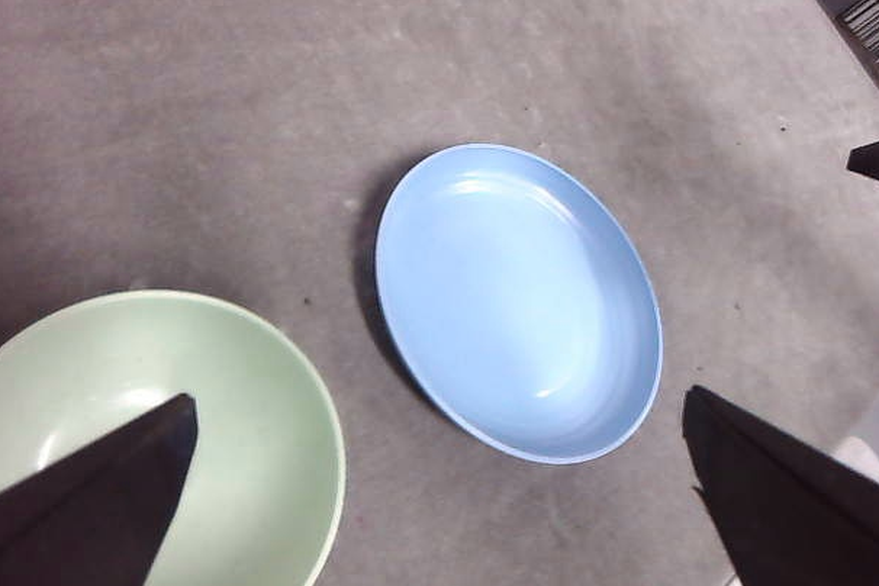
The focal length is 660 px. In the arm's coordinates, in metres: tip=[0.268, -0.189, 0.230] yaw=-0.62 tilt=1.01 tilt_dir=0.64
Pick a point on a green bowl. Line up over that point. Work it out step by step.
Green bowl: pixel (256, 518)
Going straight down, the gripper lands at: (242, 556)
Offset right in the image ≈ 0.004 m
Offset up in the image ≈ 0.015 m
Image right, in the arm's axes = (cos(yaw), sin(yaw)) = (cos(-0.62), sin(-0.62)) = (0.814, -0.581)
Image up, in the arm's axes = (-sin(yaw), cos(yaw)) = (0.581, 0.814)
Move = offset right * image right + offset up * image up = 0.004 * (0.814, -0.581) + 0.015 * (0.581, 0.814) = (0.012, 0.010) m
Goal = tip + move = (0.268, -0.189) + (0.012, 0.010) = (0.280, -0.179) m
Length of the move = sqrt(0.012^2 + 0.010^2) = 0.016 m
Lined up already (within 0.02 m)? 0.016 < 0.02, so yes
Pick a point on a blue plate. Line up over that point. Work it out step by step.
Blue plate: pixel (514, 286)
Going straight down, the gripper lands at: (242, 556)
Offset right in the image ≈ 0.140 m
Offset up in the image ≈ 0.162 m
Image right, in the arm's axes = (cos(yaw), sin(yaw)) = (cos(-0.62), sin(-0.62)) = (0.814, -0.581)
Image up, in the arm's axes = (-sin(yaw), cos(yaw)) = (0.581, 0.814)
Move = offset right * image right + offset up * image up = 0.140 * (0.814, -0.581) + 0.162 * (0.581, 0.814) = (0.208, 0.051) m
Goal = tip + move = (0.268, -0.189) + (0.208, 0.051) = (0.476, -0.138) m
Length of the move = sqrt(0.208^2 + 0.051^2) = 0.214 m
Lined up already (within 0.02 m)? 0.214 >= 0.02, so no
